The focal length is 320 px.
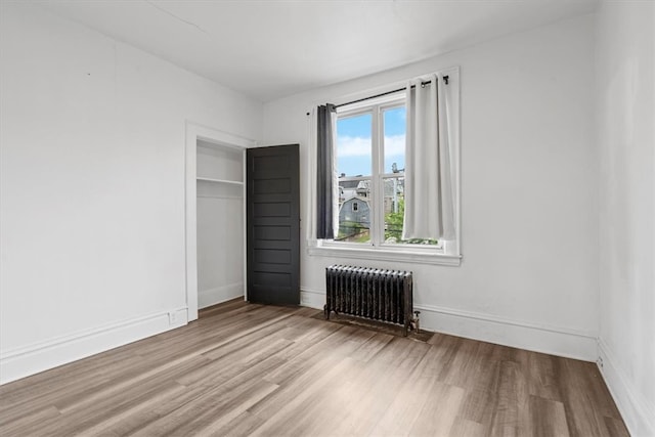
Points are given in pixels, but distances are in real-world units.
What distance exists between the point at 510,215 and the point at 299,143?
8.80 ft

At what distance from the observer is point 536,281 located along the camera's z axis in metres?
2.82

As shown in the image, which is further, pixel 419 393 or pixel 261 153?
pixel 261 153

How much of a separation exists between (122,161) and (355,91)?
2.67 metres

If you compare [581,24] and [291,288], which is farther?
[291,288]

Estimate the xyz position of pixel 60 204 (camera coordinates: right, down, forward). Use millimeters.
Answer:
(-2225, -120, 2631)

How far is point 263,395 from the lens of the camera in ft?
7.06

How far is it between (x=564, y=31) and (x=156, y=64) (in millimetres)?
3897

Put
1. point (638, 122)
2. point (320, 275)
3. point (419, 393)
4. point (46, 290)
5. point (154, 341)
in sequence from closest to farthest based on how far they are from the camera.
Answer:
point (638, 122)
point (419, 393)
point (46, 290)
point (154, 341)
point (320, 275)

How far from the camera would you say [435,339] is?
312cm

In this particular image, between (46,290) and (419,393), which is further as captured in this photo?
(46,290)

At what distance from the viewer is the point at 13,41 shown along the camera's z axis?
2.39 meters

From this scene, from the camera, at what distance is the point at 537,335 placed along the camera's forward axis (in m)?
2.80

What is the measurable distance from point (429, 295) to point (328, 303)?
1169mm

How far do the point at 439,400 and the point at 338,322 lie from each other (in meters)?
1.66

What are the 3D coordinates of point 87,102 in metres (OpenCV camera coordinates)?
(-2.13, -1.03, 2.80)

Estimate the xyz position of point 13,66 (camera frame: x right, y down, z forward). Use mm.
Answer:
(-2384, -1159, 2396)

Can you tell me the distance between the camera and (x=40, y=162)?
2.52 m

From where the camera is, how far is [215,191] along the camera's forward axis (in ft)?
14.7

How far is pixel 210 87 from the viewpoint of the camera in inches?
155

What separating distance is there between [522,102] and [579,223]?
1171mm

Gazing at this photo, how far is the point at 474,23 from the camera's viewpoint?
275 centimetres

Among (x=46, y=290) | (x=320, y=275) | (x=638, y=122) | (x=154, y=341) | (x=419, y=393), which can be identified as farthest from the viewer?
(x=320, y=275)
